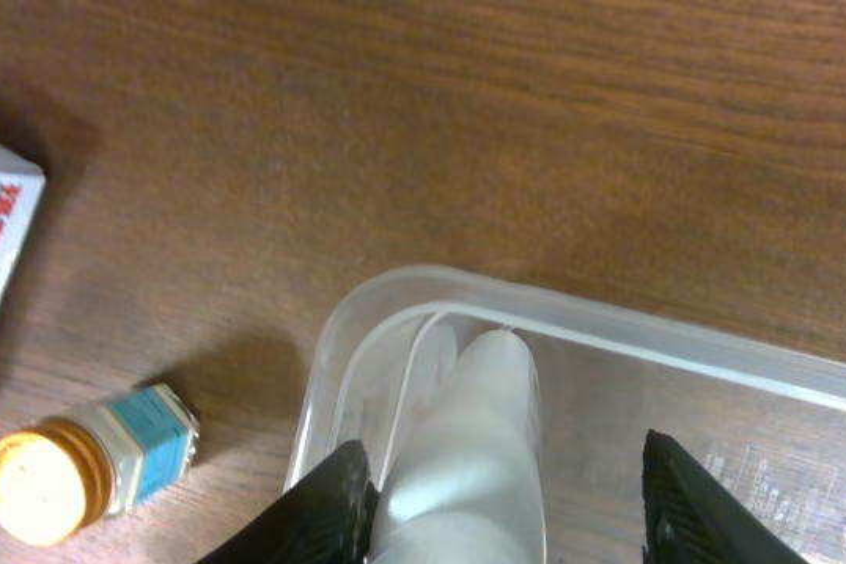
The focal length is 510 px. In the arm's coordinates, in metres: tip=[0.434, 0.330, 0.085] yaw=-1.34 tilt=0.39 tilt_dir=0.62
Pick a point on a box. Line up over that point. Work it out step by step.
Box: pixel (14, 178)
Going straight down, the gripper lands at: (483, 468)
Gap right in the image ≈ -0.197 m
Gap up in the image ≈ 0.067 m
Image right, in the arm's axes = (cos(yaw), sin(yaw)) = (cos(-1.34), sin(-1.34)) = (0.229, -0.973)
Image up, in the arm's axes = (-sin(yaw), cos(yaw)) = (0.973, 0.229)
Move = gap right * image right + gap up * image up = -0.197 * (0.229, -0.973) + 0.067 * (0.973, 0.229) = (0.020, 0.207) m
Goal = tip + move = (0.434, 0.330) + (0.020, 0.207) = (0.454, 0.537) m
Distance to move = sqrt(0.020^2 + 0.207^2) = 0.208 m
Already lined up (within 0.02 m)? 0.208 >= 0.02, so no
